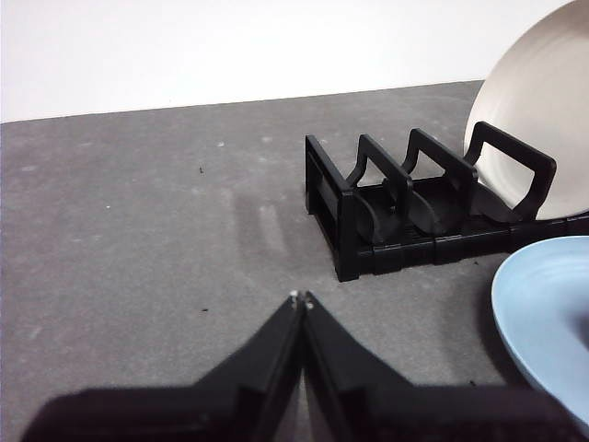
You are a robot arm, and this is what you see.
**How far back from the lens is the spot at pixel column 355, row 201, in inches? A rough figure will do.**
About 11 inches from the camera.

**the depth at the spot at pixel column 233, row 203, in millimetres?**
Approximately 434 millimetres.

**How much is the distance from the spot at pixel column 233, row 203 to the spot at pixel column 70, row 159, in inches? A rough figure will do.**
Straight line: 10 inches.

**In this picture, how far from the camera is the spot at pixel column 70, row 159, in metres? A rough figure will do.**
It's roughly 0.54 metres from the lens.

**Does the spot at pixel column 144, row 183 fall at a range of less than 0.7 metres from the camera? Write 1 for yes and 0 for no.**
1

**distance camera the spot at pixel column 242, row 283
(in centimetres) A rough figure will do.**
Somewhere near 32 centimetres.

